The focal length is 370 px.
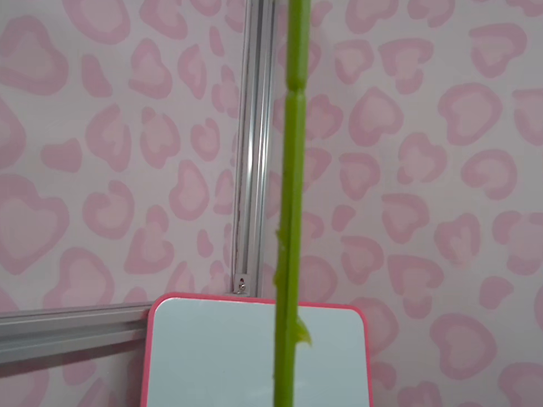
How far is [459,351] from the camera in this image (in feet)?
1.404

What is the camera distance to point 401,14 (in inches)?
20.69

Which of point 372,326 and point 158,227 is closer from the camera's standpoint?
point 158,227

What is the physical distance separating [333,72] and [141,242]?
352 mm

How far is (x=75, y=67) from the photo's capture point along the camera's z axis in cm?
37.2

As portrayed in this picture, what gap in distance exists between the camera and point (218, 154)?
1.779 ft

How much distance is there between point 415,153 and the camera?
1.601 feet

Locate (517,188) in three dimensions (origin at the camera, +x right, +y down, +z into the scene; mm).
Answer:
(284, -15, 426)

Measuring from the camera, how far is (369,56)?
0.540 m

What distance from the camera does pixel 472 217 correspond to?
44.4cm

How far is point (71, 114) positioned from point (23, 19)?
7.7 cm

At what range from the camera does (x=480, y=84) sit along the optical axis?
1.519ft

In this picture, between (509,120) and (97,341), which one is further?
(509,120)

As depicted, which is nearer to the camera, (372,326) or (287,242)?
(287,242)

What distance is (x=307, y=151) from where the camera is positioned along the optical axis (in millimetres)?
566

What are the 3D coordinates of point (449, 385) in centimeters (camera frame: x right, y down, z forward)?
(21.5, 20.6, 42.7)

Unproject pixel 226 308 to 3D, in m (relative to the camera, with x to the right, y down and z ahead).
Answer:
(-0.050, 0.110, 0.403)

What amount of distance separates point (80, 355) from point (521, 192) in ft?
1.640

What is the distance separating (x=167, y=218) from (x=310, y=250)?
8.16 inches

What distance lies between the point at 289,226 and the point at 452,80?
48.9cm

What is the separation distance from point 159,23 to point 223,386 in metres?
0.394

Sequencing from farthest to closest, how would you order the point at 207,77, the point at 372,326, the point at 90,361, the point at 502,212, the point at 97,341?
the point at 207,77 > the point at 372,326 > the point at 502,212 > the point at 90,361 > the point at 97,341

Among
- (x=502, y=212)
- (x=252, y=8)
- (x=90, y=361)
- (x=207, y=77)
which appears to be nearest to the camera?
(x=90, y=361)
